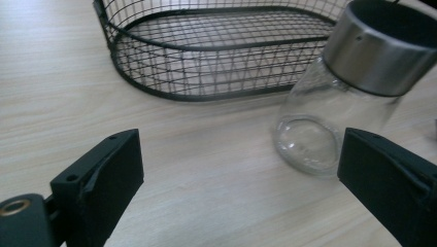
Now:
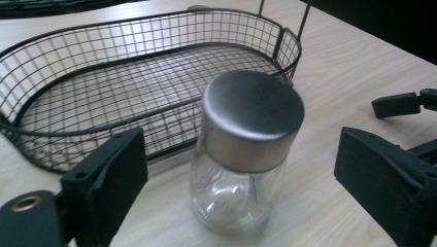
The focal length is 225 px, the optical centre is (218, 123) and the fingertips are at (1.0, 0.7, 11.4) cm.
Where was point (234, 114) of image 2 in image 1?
[385, 27]
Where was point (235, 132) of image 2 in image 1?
[390, 39]
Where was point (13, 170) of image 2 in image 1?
[113, 84]
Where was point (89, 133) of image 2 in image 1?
[198, 50]
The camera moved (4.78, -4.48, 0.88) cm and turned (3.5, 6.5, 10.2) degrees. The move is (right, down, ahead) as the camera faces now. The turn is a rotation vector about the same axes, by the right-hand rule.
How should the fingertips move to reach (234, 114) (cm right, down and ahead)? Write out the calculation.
Same point in image 1: (385, 27)
Lens distortion: small
Corrected for the turn = (385, 27) rotated by (-3.5, -6.5, -10.2) degrees = (329, 26)
Disparity in x = 329 − 234 = 95 px
Pixels from centre = 329 − 218 = 111 px
Depth = (focal length × move right − pixels from centre × move ahead) ÷ disparity = (225 × 4.78 − 111 × 0.88) ÷ 95 = (1075.5 − 97.68) ÷ 95 = 977.82 ÷ 95 = 10.3 cm
Right of the camera = (x − centre x) × depth ÷ focal length = (234 − 218) × 10.3 ÷ 225 = 0.7 cm
Down from the camera = (y − centre y) × depth ÷ focal length = (114 − 123) × 10.3 ÷ 225 = -0.4 cm
From the fingertips = (right, down, depth) − fingertips = (0.7, -0.4, 10.3) − (1.0, 0.7, 11.4) = (-0.3, -1.1, -1.1) cm
If I closed now, would that point be between the fingertips? maybe
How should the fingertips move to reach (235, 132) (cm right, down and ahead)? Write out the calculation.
Same point in image 1: (390, 39)
Lens distortion: small
Corrected for the turn = (390, 39) rotated by (-3.5, -6.5, -10.2) degrees = (335, 35)
Disparity in x = 335 − 235 = 100 px
Pixels from centre = 335 − 218 = 117 px
Depth = (focal length × move right − pixels from centre × move ahead) ÷ disparity = (225 × 4.78 − 117 × 0.88) ÷ 100 = (1075.5 − 102.96) ÷ 100 = 972.54 ÷ 100 = 9.7 cm
Right of the camera = (x − centre x) × depth ÷ focal length = (235 − 218) × 9.7 ÷ 225 = 0.7 cm
Down from the camera = (y − centre y) × depth ÷ focal length = (132 − 123) × 9.7 ÷ 225 = 0.4 cm
From the fingertips = (right, down, depth) − fingertips = (0.7, 0.4, 9.7) − (1.0, 0.7, 11.4) = (-0.3, -0.3, -1.7) cm
If I closed now, would that point be between the fingertips? yes
